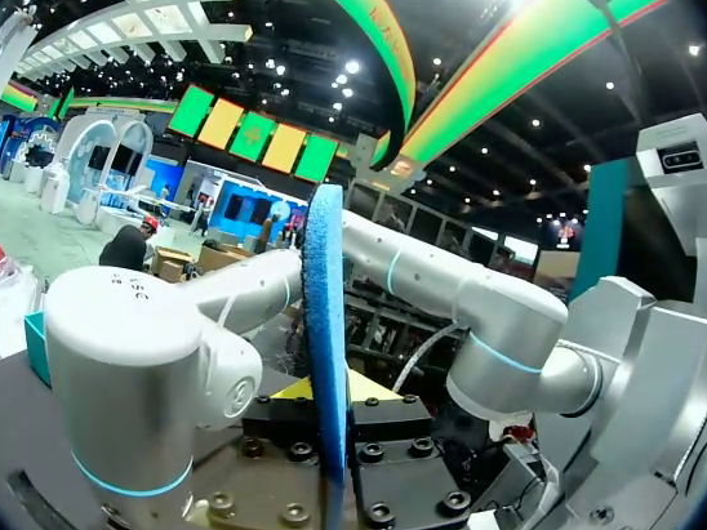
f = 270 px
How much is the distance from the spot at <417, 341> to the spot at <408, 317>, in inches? 11.4 in
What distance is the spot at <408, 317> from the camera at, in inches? 93.0 in
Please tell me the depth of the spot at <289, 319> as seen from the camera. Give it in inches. 151.6 in
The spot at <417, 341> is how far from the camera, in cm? 245.7 cm
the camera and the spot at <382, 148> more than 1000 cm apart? No
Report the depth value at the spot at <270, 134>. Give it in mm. 6097 mm
